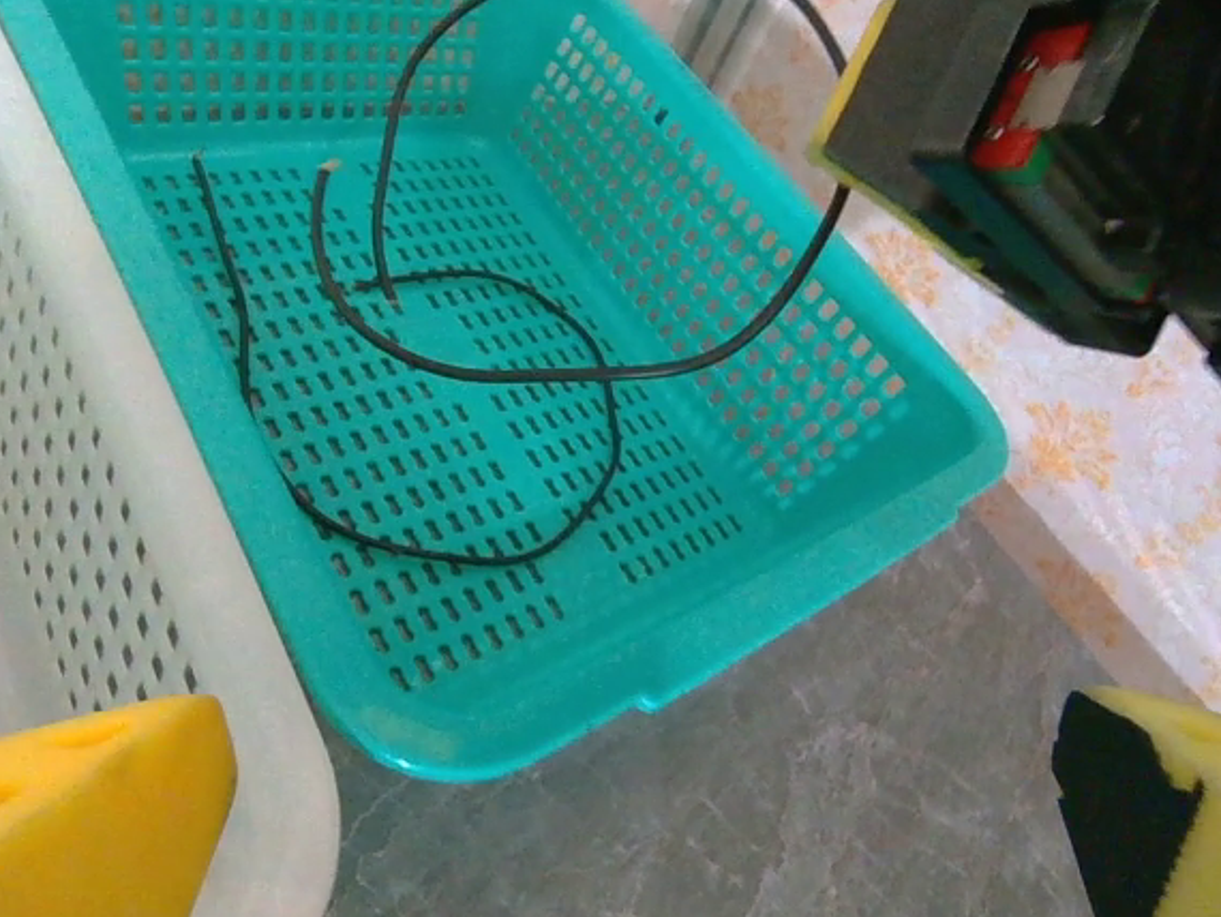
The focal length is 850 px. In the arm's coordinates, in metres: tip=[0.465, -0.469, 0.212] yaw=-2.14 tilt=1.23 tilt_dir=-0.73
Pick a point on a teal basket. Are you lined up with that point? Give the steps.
Teal basket: at (568, 161)
Spot straight below the gripper: below the image
Error right in the image ~ 0.023 m
Error up in the image ~ 0.357 m
Image right, in the arm's axes = (cos(yaw), sin(yaw)) = (cos(-2.14), sin(-2.14)) = (-0.539, -0.842)
Image up, in the arm's axes = (-sin(yaw), cos(yaw)) = (0.842, -0.539)
Move = error right * image right + error up * image up = 0.023 * (-0.539, -0.842) + 0.357 * (0.842, -0.539) = (0.288, -0.212) m
Goal = tip + move = (0.465, -0.469) + (0.288, -0.212) = (0.753, -0.681) m
Distance to move = sqrt(0.288**2 + (-0.212)**2) = 0.358 m
Lined up (within 0.02 m)? 0.358 >= 0.02, so no
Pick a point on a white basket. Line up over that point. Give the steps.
White basket: at (108, 592)
Spot straight below the gripper: below the image
Error right in the image ~ -0.081 m
Error up in the image ~ 0.063 m
Image right, in the arm's axes = (cos(yaw), sin(yaw)) = (cos(-2.14), sin(-2.14)) = (-0.539, -0.842)
Image up, in the arm's axes = (-sin(yaw), cos(yaw)) = (0.842, -0.539)
Move = error right * image right + error up * image up = -0.081 * (-0.539, -0.842) + 0.063 * (0.842, -0.539) = (0.097, 0.034) m
Goal = tip + move = (0.465, -0.469) + (0.097, 0.034) = (0.562, -0.435) m
Distance to move = sqrt(0.097**2 + 0.034**2) = 0.103 m
Already lined up (within 0.02 m)? 0.103 >= 0.02, so no
